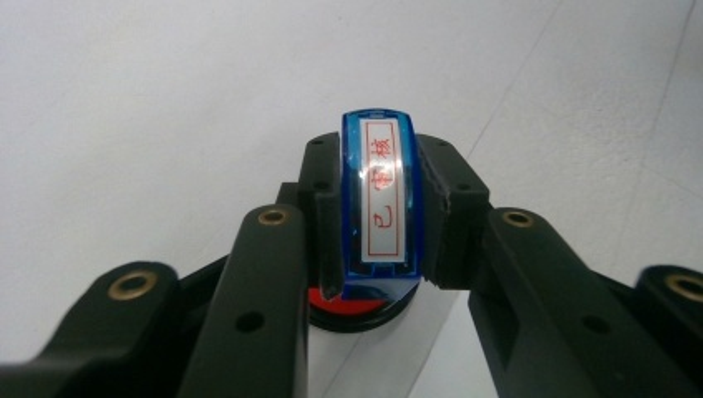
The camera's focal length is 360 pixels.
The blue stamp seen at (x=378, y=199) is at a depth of 0.095m.
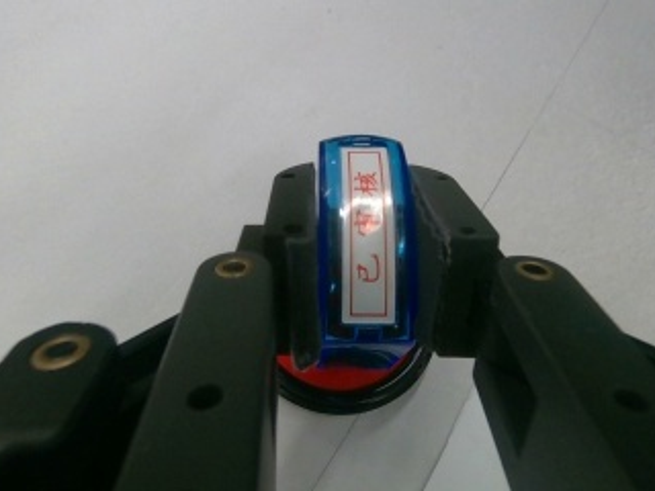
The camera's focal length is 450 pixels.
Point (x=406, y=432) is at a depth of 0.146m.
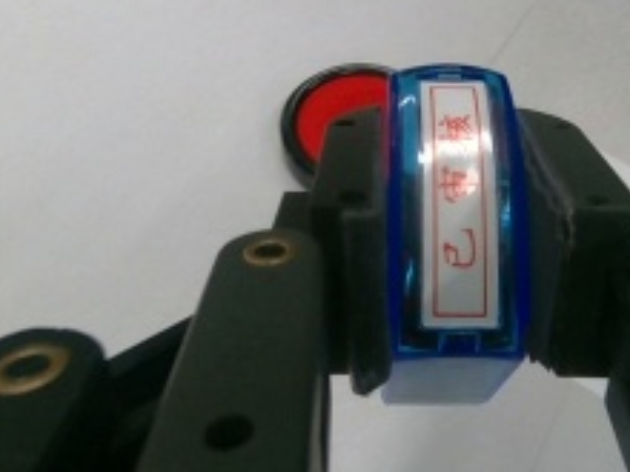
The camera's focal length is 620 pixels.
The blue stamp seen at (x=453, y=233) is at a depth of 0.096m.
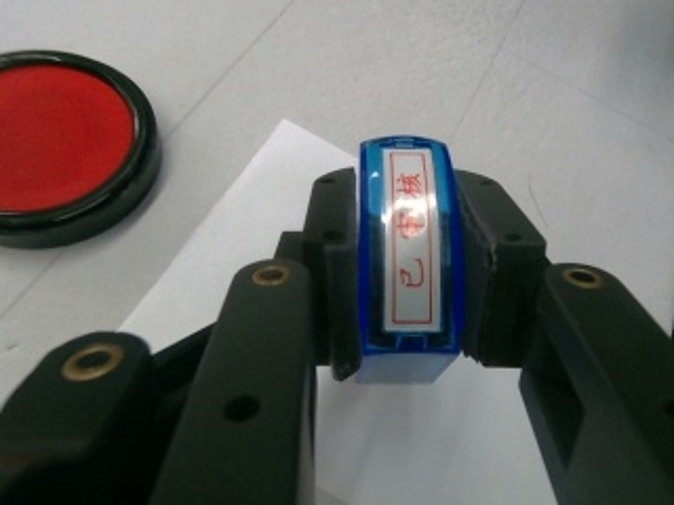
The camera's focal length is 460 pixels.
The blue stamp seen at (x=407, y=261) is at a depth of 0.091m.
